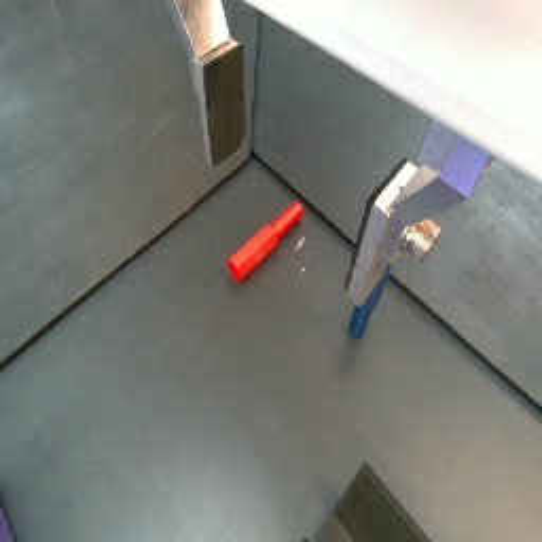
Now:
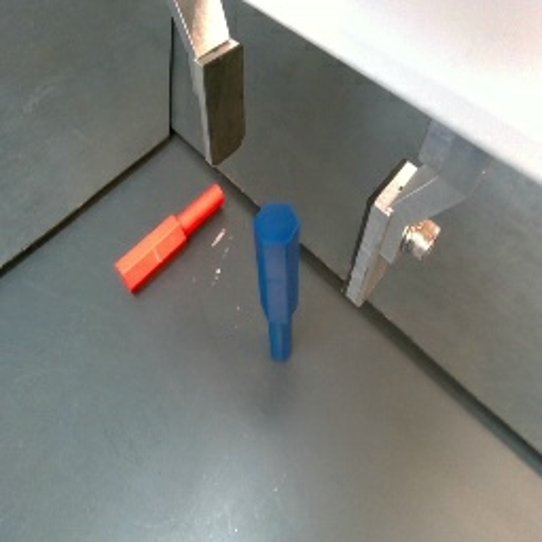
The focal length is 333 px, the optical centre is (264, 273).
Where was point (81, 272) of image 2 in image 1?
[194, 263]
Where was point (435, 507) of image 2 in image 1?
[470, 439]
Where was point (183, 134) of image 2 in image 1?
[261, 156]
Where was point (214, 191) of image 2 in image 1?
[296, 207]
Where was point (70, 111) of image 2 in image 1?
[183, 135]
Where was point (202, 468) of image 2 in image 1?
[307, 408]
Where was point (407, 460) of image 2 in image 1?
[450, 409]
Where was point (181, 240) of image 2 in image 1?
[274, 244]
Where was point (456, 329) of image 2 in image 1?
[485, 321]
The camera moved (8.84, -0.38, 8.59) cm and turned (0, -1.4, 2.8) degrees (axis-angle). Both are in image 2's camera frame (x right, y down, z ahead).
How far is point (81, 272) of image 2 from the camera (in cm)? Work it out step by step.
Match in image 1: (194, 263)
Lens distortion: small
With the camera's turn undone = (194, 263) rotated by (0, 1.4, -2.8) degrees = (202, 266)
Shift in x = 202 - 81 = 121 px
Pixels from centre = 202 - 264 = -62 px
Depth = (focal length × move right - pixels from centre × move ahead) / shift = (333 × 8.84 - (-62) × 8.59) / 121 = (2943.72 - (-532.58)) / 121 = 3476.3 / 121 = 28.7 cm
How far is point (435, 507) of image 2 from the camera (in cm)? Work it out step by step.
Match in image 1: (470, 439)
Lens distortion: small, but non-square pixels can throw off triangulation
Depth by eye ≈ 18.9 cm
